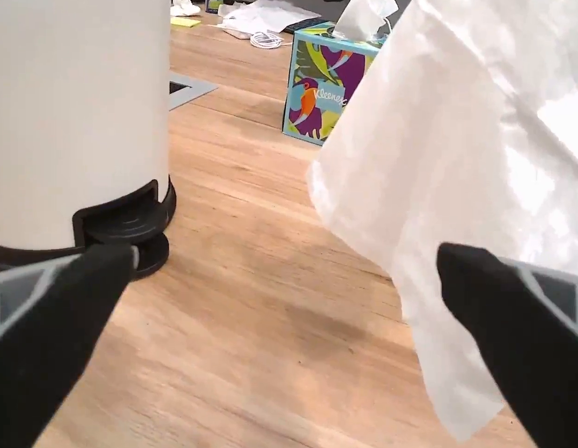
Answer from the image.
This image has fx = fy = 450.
Looking at the spot at column 334, row 100 and the spot at column 243, row 114, what sits nearer the lens is the spot at column 334, row 100.
Measured from the camera, the spot at column 161, row 3 is 279 millimetres away.
The spot at column 259, row 297 lies at roughly 328 millimetres from the camera.
Between the spot at column 221, row 415 and the spot at column 527, row 289, the one lying at greater depth is the spot at column 221, row 415.
Looking through the camera, the spot at column 125, row 323 is about 293 millimetres away.
The segment joining the spot at column 125, row 323 and the spot at column 334, row 100 has a length of 331 millimetres.
